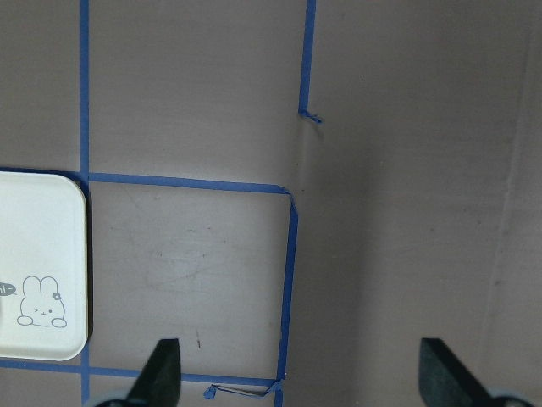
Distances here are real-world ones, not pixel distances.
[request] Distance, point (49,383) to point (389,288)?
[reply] About 432 mm
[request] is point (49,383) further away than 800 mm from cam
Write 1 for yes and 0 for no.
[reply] 0
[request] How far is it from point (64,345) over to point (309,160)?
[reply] About 368 mm
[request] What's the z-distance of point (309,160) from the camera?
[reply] About 439 mm
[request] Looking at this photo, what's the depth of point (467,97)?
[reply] About 428 mm
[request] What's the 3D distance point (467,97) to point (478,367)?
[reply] About 322 mm
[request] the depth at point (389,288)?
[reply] About 463 mm
